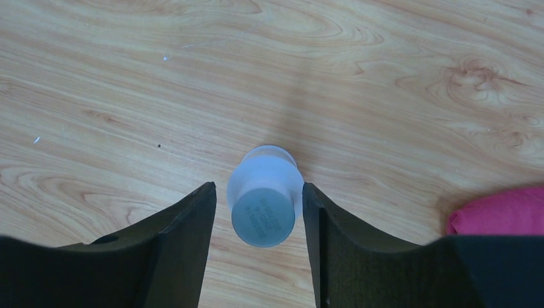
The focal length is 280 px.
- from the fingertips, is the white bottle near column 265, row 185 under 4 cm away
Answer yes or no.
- Yes.
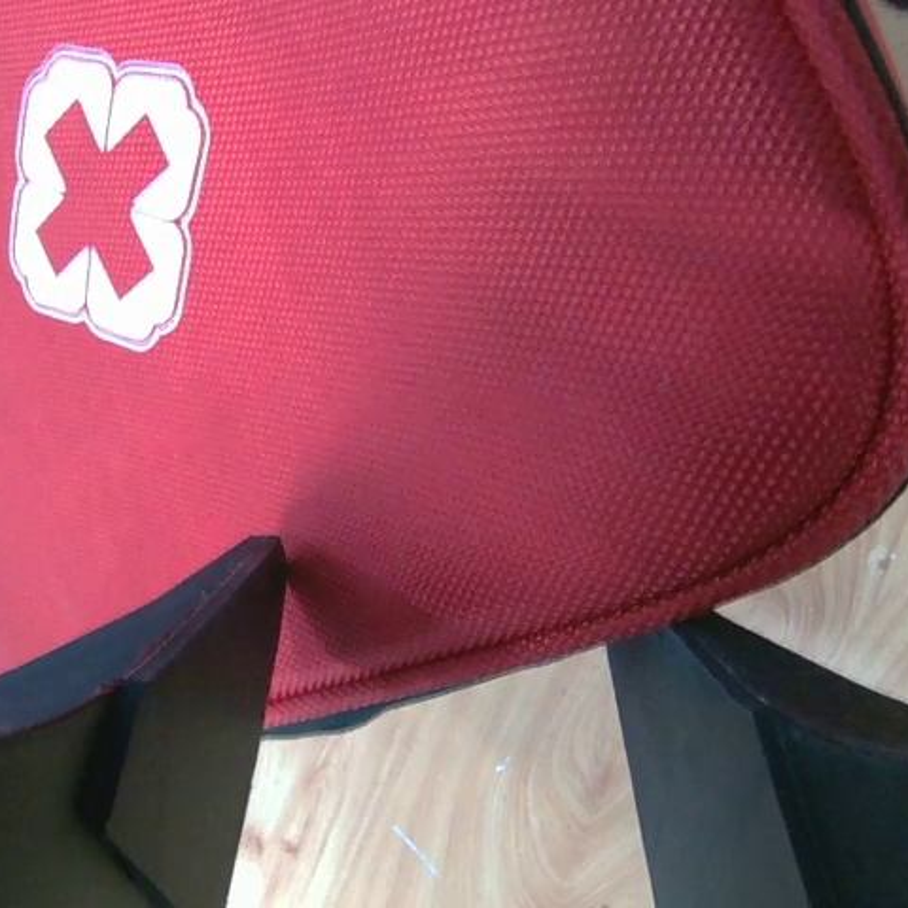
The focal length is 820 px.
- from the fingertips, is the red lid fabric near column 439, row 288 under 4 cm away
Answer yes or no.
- No.
